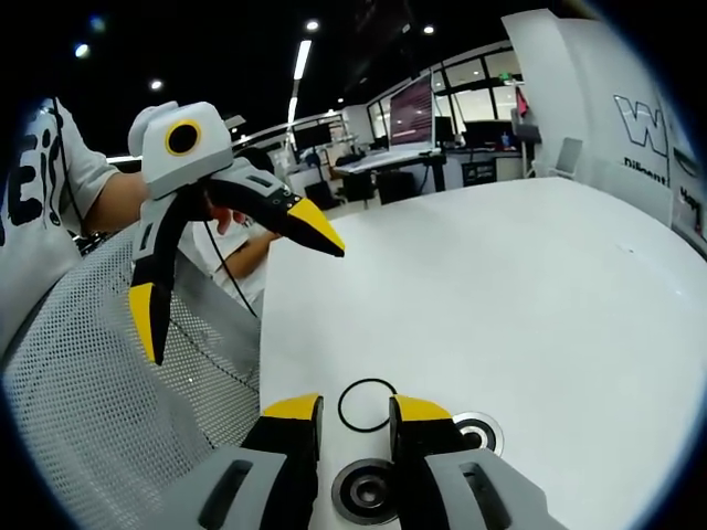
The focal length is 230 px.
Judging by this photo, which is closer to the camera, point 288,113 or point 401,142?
point 401,142

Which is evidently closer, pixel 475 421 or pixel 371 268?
pixel 475 421

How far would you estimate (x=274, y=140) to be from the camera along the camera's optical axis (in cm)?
391.1

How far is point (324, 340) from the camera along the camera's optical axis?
0.701 feet

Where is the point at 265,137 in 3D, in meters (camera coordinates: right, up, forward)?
(-1.872, 2.929, 3.885)

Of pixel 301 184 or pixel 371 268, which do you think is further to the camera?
pixel 301 184

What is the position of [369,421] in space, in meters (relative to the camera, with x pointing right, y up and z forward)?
(0.009, -0.096, 0.138)

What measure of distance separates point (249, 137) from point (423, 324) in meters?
5.197

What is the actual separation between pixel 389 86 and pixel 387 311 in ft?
16.338

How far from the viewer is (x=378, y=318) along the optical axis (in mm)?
223

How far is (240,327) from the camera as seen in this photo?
244 millimetres

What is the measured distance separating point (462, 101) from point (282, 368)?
404.9 centimetres

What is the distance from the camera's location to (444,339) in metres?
0.183

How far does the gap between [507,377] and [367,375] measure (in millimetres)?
109

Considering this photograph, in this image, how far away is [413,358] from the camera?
0.575 ft

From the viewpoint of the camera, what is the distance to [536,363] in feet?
0.440

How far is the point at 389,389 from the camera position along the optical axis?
157 millimetres

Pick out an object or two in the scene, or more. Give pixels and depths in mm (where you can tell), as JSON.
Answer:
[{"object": "table", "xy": [496, 287], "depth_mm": 218}, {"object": "wheel", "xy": [366, 490]}, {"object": "black ring", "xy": [368, 404]}]
